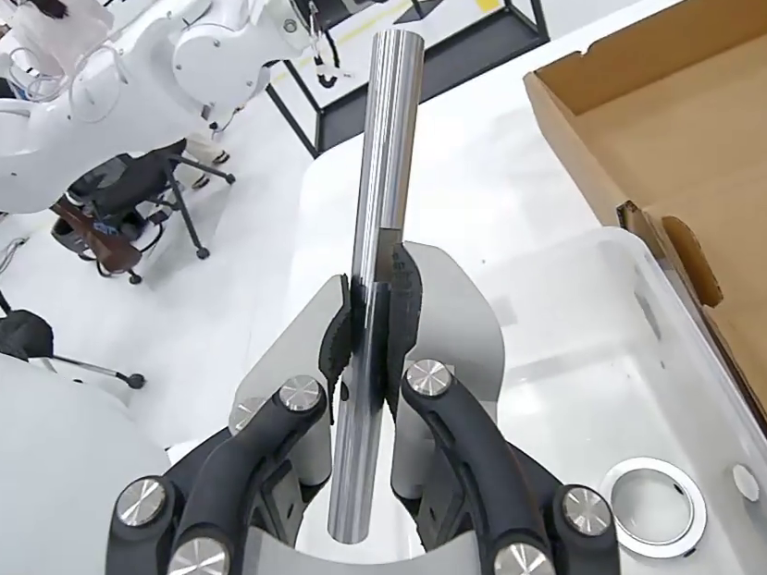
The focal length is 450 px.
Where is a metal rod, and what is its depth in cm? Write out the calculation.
Position in the image: (399, 50)
Opposite edges: (351, 542), (400, 29)
Apparent size = sqrt((400 - 351)^2 + (542 - 29)^2) = 515 px
Physical size ≈ 14.1 cm
Depth = focal length * physical size / apparent size = 450 * 14.1 / 515 = 12.3 cm
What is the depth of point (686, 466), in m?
0.229
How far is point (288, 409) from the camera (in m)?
0.082
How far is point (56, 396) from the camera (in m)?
0.344
